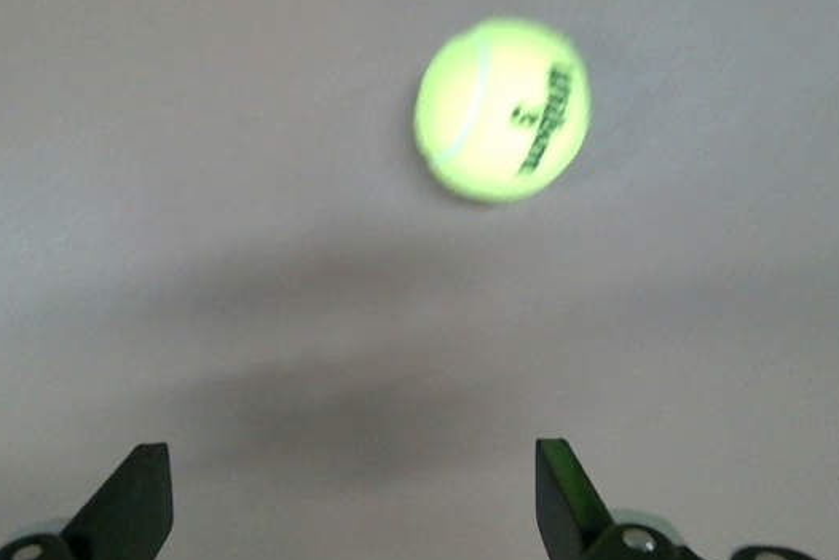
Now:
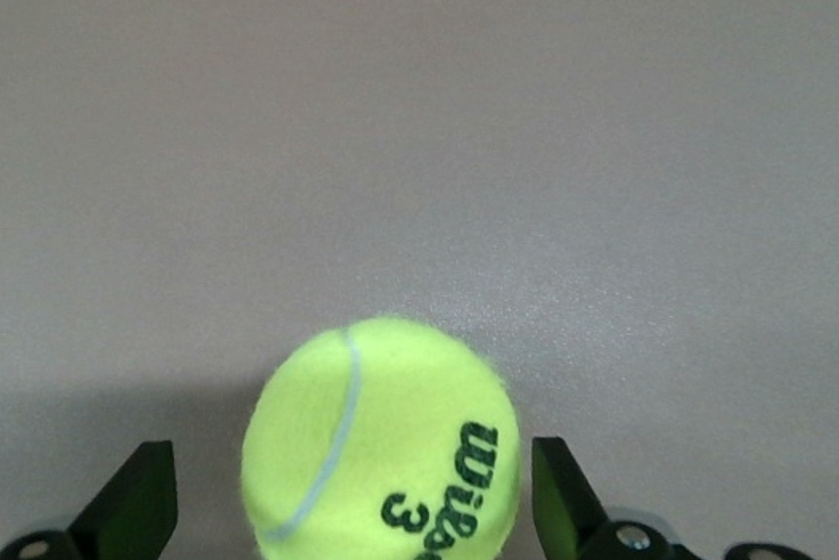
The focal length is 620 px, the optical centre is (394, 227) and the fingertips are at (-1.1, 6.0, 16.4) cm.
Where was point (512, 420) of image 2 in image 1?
[581, 74]
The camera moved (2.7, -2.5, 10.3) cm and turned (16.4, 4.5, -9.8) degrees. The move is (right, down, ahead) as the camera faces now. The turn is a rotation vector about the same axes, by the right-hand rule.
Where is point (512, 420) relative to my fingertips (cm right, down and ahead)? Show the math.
Match in image 1: (581, 74)
Lens distortion: small
Without the rotation = (581, 74) rotated by (-16.4, -4.5, 9.8) degrees = (533, 283)
Disparity in y = 283 - 420 = -137 px
Pixels from centre = 283 - 227 = 56 px
Depth = (focal length * move down - pixels from centre * move ahead) / disparity = (620 * (-2.5) - 56 * 10.3) / (-137) = (-1550 - 576.8) / (-137) = -2126.8 / (-137) = 15.5 cm
Right of the camera = (x - centre x) * depth / focal length = (512 - 394) * 15.5 / 620 = 3.0 cm
Down from the camera = (y - centre y) * depth / focal length = (420 - 227) * 15.5 / 620 = 4.8 cm
Offset = (right, down, depth) - fingertips = (3.0, 4.8, 15.5) - (-1.1, 6.0, 16.4) = (4.1, -1.2, -0.9) cm
Would the fingertips close on that exact spot? maybe
